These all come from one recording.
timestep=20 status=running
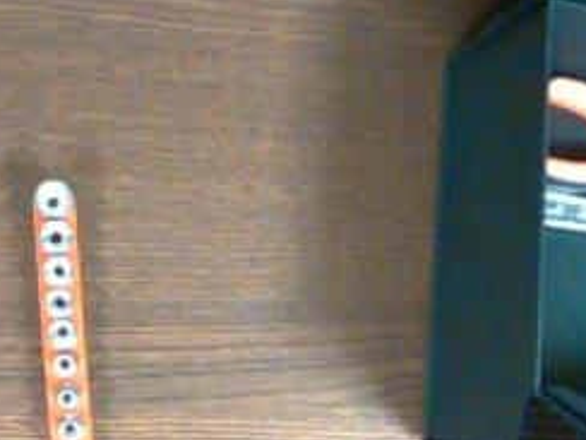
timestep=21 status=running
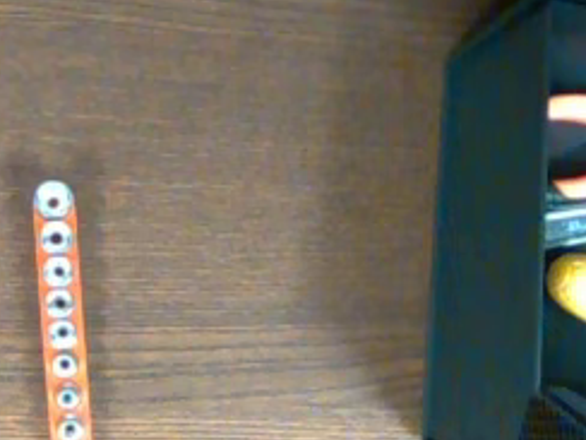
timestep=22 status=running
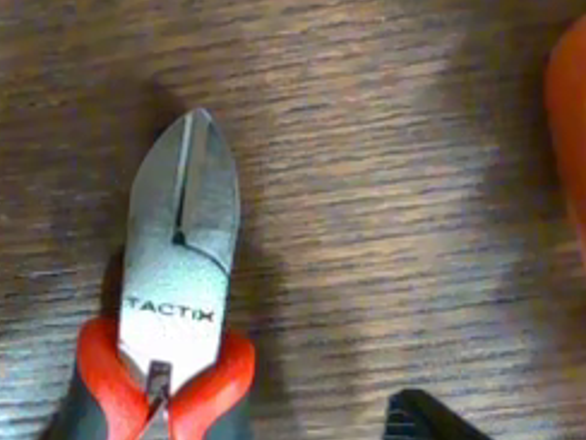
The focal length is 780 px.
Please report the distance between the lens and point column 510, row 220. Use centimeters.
10.1 cm
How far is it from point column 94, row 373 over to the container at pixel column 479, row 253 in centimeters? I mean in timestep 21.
16.9 cm
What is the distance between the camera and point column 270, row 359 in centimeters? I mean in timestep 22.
10.6 cm
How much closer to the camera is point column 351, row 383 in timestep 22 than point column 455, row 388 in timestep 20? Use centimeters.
23.9 cm
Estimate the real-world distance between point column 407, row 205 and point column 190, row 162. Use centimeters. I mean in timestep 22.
2.8 cm
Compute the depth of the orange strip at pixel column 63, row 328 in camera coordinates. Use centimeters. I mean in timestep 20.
31.7 cm
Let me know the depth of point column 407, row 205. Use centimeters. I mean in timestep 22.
9.9 cm
